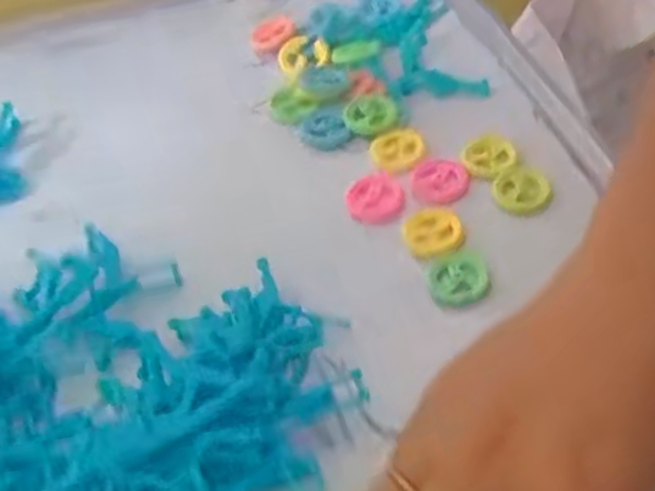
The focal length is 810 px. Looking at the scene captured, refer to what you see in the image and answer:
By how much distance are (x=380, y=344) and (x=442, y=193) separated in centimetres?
10.2

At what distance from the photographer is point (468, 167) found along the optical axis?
0.426m

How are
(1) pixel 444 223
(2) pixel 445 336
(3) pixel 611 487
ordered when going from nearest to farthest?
(3) pixel 611 487 < (2) pixel 445 336 < (1) pixel 444 223

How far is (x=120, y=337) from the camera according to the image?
1.234ft

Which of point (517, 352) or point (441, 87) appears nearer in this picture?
point (517, 352)

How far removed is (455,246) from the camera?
39.2 centimetres

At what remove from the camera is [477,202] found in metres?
0.411

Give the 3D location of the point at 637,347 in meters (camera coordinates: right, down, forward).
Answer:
(0.096, 0.031, 0.239)

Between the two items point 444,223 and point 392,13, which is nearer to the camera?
point 444,223

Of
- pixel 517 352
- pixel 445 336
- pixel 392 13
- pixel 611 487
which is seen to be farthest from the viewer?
pixel 392 13

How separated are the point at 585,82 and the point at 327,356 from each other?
0.508m

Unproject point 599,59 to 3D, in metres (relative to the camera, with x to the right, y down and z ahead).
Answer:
(0.254, -0.173, 0.751)

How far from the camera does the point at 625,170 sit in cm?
29.6

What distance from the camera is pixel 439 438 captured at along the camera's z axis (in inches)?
9.75

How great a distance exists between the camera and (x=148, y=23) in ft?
1.872

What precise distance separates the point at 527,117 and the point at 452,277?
12.7 cm

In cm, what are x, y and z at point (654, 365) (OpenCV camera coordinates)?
(10.2, 3.6, 23.9)

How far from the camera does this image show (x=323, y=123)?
0.471 metres

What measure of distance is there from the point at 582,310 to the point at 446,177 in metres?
0.182

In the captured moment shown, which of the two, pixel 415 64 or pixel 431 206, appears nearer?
pixel 431 206

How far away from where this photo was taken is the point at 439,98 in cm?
46.6

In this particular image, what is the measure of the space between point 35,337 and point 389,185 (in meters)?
0.179

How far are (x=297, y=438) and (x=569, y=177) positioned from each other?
197 mm
